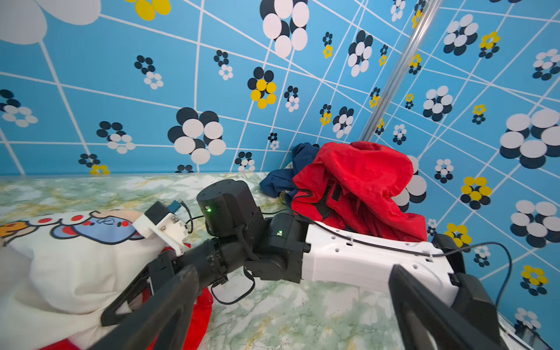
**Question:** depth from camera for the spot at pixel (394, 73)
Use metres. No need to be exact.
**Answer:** 0.85 metres

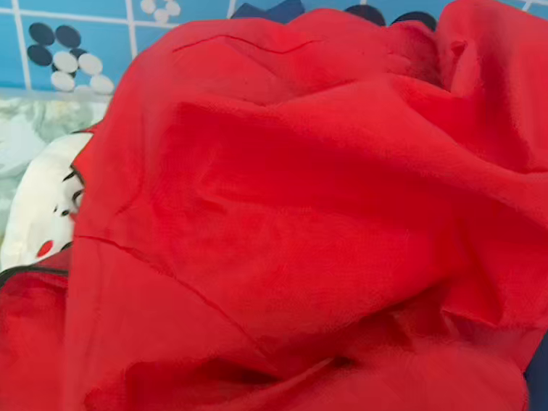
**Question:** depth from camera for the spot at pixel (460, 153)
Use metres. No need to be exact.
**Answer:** 0.16 metres

